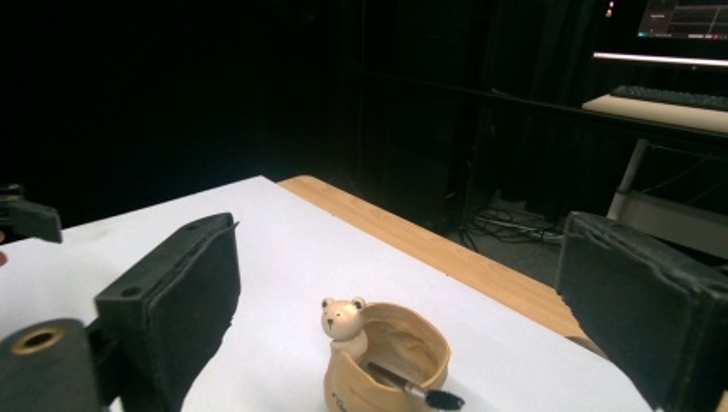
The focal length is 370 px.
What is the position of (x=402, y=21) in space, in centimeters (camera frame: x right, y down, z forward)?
(16.8, -77.7, 155.2)

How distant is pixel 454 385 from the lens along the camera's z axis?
1.006ft

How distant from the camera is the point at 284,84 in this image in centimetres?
133.7

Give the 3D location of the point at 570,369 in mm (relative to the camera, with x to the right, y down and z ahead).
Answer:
(183, 143, 325)

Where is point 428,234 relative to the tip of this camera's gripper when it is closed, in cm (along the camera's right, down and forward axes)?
(9.0, 3.3, 44.7)

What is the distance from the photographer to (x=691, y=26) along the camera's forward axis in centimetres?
121.4

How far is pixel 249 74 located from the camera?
47.63 inches

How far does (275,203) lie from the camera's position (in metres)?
0.59

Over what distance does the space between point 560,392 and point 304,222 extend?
0.36 m

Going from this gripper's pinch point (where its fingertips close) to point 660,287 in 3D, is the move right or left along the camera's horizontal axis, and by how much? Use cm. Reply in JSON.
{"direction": "right", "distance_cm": 4.3}

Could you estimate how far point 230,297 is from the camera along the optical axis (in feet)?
0.29

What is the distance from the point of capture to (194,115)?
1104 mm

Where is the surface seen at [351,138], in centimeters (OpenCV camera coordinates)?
(-4.9, -29.7, 160.6)

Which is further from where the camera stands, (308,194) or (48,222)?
(308,194)

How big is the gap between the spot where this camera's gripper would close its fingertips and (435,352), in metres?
0.17

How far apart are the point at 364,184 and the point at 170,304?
5.592 feet

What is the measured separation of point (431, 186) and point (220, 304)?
5.623 ft

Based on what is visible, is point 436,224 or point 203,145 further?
point 436,224

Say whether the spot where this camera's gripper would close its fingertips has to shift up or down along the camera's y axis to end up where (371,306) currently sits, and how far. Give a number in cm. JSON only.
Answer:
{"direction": "down", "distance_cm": 6.4}

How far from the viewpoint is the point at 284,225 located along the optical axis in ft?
1.72

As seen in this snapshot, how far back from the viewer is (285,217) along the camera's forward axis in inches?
21.63

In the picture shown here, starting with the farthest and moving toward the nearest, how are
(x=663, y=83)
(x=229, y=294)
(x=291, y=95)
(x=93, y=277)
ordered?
1. (x=663, y=83)
2. (x=291, y=95)
3. (x=93, y=277)
4. (x=229, y=294)

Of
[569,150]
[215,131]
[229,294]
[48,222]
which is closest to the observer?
[229,294]

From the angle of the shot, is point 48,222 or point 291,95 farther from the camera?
point 291,95

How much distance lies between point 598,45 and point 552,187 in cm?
74.3

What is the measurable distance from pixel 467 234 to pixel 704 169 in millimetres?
973

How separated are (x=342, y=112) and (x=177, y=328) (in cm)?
152.4
